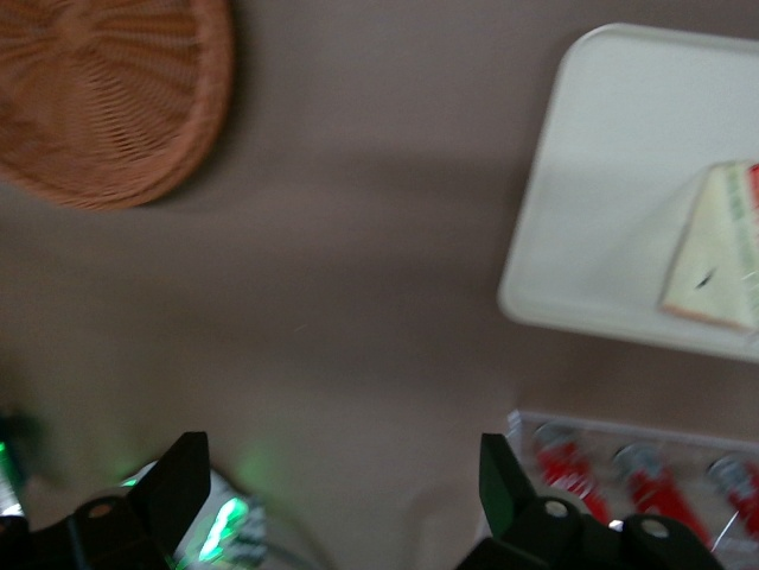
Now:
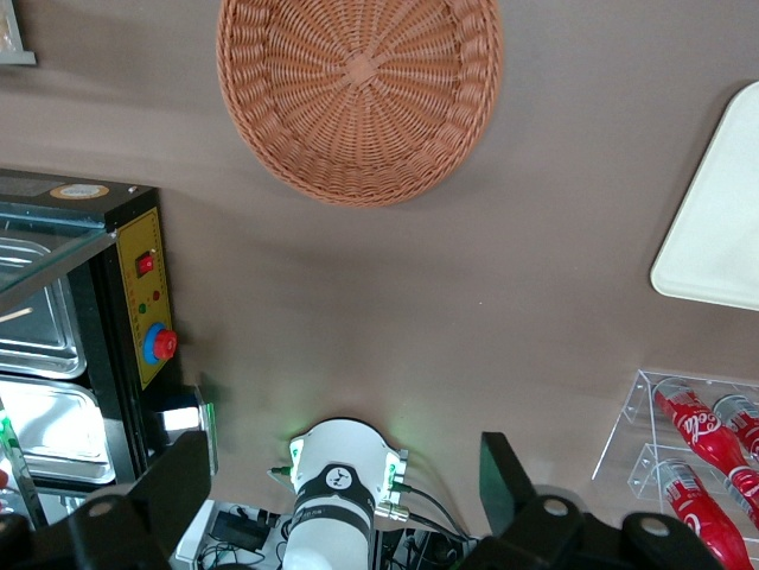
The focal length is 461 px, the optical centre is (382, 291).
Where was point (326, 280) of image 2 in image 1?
[117, 300]
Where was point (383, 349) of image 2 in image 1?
[202, 381]
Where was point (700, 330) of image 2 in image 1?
[582, 364]
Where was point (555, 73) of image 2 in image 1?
[327, 26]
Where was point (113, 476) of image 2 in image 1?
out of view
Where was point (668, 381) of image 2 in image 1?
[548, 427]
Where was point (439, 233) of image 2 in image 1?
[231, 242]
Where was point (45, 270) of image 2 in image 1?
out of view
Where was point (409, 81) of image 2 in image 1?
[140, 45]
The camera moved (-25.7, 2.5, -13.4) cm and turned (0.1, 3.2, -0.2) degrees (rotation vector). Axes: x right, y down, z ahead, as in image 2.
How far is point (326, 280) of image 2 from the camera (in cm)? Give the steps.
Match in image 1: (117, 300)
Lens distortion: small
Corrected for the turn = (117, 300) rotated by (-0.1, -3.2, 0.2) degrees = (82, 300)
Disparity in x = 82 − 326 = -244 px
Pixels from centre = 82 − 382 = -300 px
Depth = (focal length × move right − pixels from centre × move ahead) / disparity = (461 × (-25.7) − (-300) × (-13.4)) / (-244) = (-11847.7 − 4020) / (-244) = -15867.7 / (-244) = 65.0 cm
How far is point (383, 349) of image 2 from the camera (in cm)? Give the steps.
Match in image 1: (202, 381)
Lens distortion: small
Corrected for the turn = (202, 381) rotated by (-0.1, -3.2, 0.2) degrees = (171, 383)
Disparity in x = 171 − 383 = -212 px
Pixels from centre = 171 − 382 = -211 px
Depth = (focal length × move right − pixels from centre × move ahead) / disparity = (461 × (-25.7) − (-211) × (-13.4)) / (-212) = (-11847.7 − 2827.4) / (-212) = -14675.1 / (-212) = 69.2 cm
